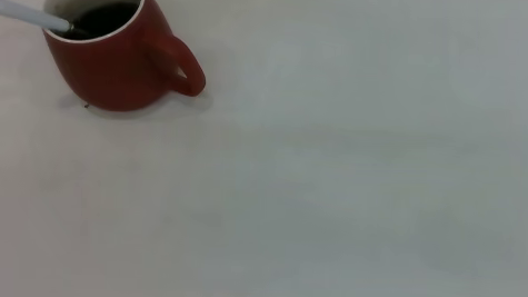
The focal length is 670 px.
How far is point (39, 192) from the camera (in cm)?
53.5
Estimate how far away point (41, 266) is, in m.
0.51
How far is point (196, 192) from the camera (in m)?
0.54
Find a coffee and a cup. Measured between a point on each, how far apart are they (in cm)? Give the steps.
Coffee: at (97, 22), depth ≈ 54.3 cm
Cup: at (122, 70), depth ≈ 51.7 cm
Gap across the image ≈ 5.1 cm
Depth gap = 54.3 − 51.7 = 2.6 cm
Distance = √(gap across the image² + depth gap²) = √(5.1² + 2.6²) = 5.7 cm
